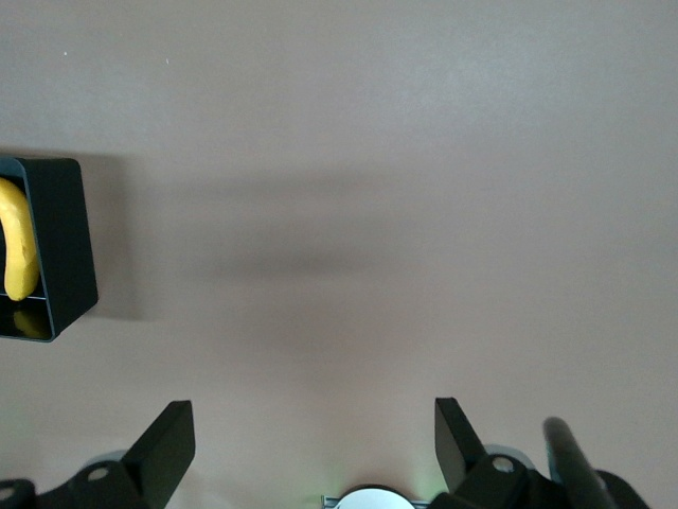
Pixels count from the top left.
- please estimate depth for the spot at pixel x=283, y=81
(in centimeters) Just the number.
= 50.0
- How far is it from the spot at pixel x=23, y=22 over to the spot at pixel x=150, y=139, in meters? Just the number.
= 0.206
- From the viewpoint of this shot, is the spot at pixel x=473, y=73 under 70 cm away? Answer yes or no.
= yes
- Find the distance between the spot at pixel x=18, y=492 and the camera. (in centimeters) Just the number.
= 9.6
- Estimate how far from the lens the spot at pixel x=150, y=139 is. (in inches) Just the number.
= 21.4
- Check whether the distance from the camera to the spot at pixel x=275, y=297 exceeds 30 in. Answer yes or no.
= no
